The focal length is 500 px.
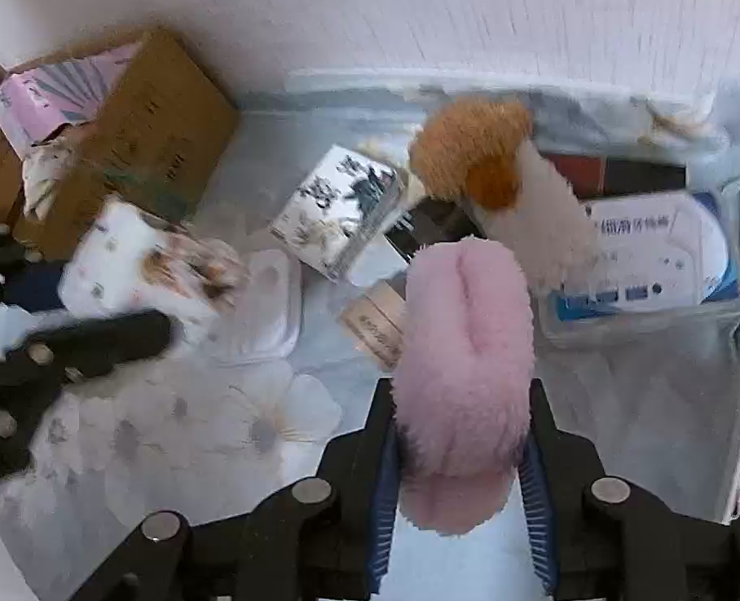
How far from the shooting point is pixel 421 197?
0.230 m

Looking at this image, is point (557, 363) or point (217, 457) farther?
point (217, 457)

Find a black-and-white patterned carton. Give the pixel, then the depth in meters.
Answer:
[342, 209], 0.241 meters

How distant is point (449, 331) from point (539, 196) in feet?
0.323

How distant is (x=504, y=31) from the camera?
0.628 ft

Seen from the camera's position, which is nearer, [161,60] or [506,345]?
[506,345]

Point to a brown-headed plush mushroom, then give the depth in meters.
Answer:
[497, 177], 0.189 meters

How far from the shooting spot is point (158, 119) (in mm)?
269

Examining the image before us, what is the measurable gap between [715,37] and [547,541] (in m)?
0.191

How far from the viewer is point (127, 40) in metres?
0.277

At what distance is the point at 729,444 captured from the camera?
139 millimetres

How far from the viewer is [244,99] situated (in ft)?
1.051

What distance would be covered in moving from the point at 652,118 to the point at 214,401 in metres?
0.259

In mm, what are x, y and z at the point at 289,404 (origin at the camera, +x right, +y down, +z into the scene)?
(-40, 50, 238)

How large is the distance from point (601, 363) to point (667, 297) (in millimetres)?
36

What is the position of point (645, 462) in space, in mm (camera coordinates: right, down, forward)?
(99, 62, 158)

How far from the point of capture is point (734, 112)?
160mm

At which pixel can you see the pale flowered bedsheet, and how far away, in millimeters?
[261, 422], 243 millimeters

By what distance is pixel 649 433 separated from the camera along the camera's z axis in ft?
0.527
